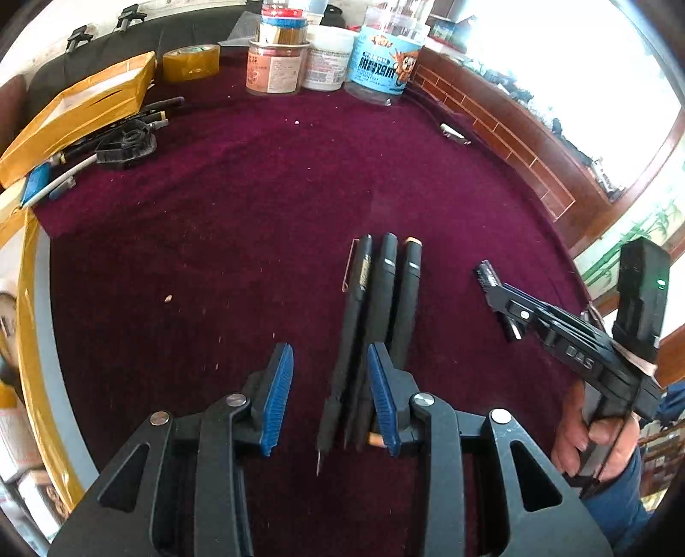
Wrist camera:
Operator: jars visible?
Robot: yes
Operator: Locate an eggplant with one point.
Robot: not in view
